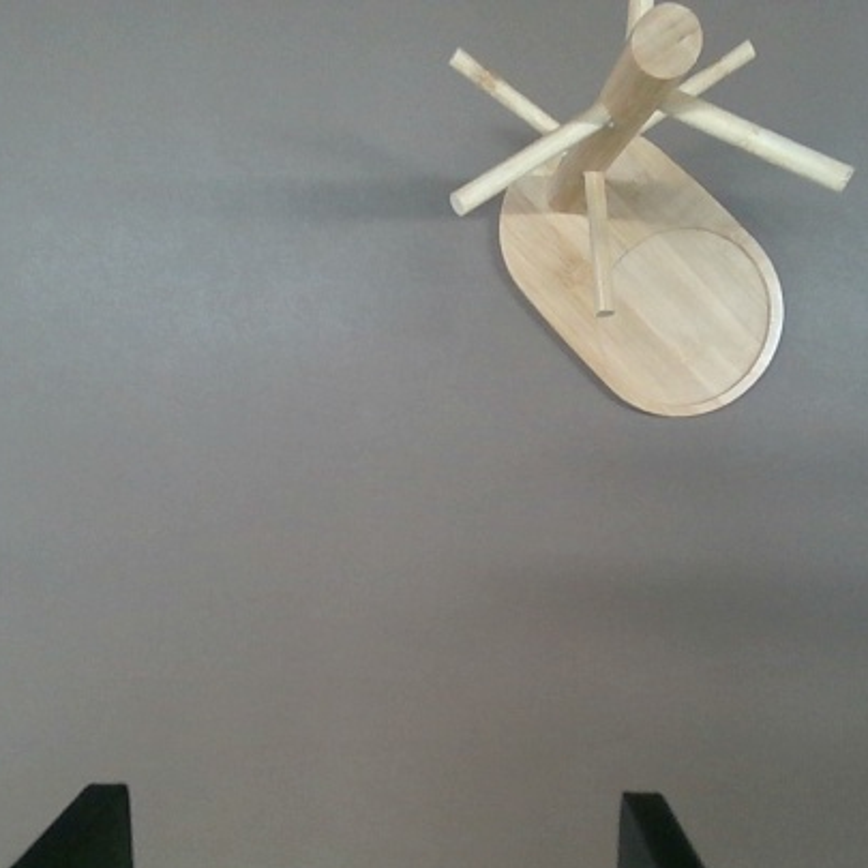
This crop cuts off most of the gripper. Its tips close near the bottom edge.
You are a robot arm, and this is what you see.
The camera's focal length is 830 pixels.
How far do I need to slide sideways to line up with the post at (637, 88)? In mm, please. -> Right 87 mm
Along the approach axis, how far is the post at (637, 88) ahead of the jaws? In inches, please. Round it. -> 6 in
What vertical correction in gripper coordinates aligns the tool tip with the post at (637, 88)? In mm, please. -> Up 209 mm
